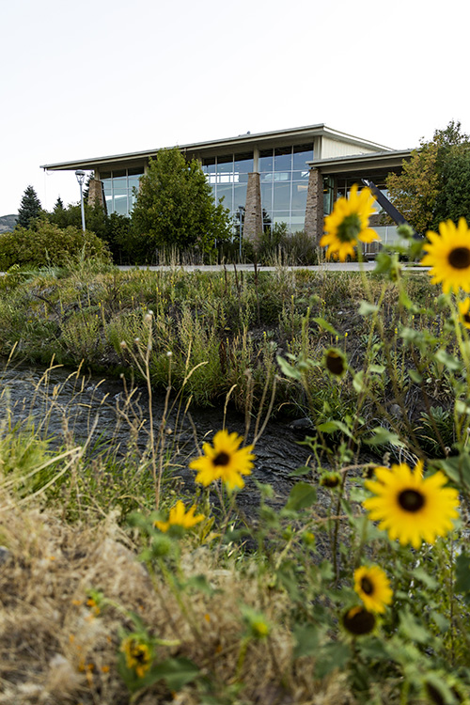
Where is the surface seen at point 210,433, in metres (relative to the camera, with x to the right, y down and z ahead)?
(-0.26, 0.85, 4.76)

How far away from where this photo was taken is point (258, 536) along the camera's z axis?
1135 mm

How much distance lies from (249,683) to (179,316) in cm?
643

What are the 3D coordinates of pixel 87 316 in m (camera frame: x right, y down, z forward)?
(-2.62, -0.64, 8.12)

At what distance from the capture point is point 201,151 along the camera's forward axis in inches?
1088

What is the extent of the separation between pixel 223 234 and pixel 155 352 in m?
16.5

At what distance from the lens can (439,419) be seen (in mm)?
4312

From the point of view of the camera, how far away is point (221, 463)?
1275 mm

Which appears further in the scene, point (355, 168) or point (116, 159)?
point (116, 159)

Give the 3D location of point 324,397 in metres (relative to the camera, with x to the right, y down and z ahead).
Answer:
(0.96, 0.48, 4.86)

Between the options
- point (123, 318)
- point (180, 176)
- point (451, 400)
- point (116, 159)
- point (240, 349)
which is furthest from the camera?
point (116, 159)

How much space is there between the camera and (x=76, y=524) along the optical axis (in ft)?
6.01

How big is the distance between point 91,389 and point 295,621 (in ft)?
17.4

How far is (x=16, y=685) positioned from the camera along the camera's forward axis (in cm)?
106

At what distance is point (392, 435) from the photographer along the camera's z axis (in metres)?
1.33

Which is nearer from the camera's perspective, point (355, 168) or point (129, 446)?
point (129, 446)

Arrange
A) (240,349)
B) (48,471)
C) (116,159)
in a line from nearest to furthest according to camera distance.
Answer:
(48,471), (240,349), (116,159)

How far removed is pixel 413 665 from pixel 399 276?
2.95 ft

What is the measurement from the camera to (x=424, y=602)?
1.55m

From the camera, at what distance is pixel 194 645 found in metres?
1.12

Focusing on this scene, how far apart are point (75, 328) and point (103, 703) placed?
698cm

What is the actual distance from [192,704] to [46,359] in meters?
7.21

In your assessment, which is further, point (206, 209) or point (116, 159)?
point (116, 159)
